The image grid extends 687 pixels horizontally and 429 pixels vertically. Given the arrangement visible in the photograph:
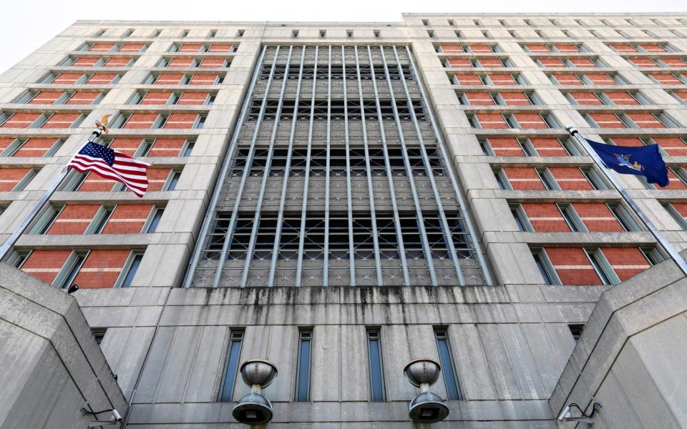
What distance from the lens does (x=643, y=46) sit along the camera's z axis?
39.5m

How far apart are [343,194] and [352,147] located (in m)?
4.69

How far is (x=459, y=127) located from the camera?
2752 cm

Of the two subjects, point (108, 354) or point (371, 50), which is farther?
point (371, 50)

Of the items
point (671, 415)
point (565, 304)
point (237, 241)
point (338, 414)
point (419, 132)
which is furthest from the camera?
point (419, 132)

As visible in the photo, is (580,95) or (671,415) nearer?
(671,415)

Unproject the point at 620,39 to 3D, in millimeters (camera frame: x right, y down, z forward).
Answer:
(22825, -14439, 39594)

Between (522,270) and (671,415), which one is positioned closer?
(671,415)

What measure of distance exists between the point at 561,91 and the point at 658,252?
1494 centimetres

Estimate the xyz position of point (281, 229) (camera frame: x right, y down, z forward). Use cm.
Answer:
(-295, 70, 2288)

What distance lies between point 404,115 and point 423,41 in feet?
35.2

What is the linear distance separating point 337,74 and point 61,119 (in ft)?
61.8

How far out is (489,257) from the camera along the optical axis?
20.2 meters

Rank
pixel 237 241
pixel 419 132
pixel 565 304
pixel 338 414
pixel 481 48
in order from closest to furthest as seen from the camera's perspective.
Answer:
1. pixel 338 414
2. pixel 565 304
3. pixel 237 241
4. pixel 419 132
5. pixel 481 48

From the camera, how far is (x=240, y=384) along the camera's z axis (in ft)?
49.4

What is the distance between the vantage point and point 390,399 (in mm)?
14516

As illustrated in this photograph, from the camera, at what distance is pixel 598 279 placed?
1952 centimetres

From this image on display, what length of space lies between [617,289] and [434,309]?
21.4 feet

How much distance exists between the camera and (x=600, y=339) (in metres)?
12.1

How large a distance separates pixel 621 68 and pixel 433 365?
32.2m

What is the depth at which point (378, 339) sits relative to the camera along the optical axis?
54.0ft

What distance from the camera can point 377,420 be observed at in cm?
1397

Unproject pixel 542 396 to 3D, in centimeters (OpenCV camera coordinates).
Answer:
(608, 555, 1462)
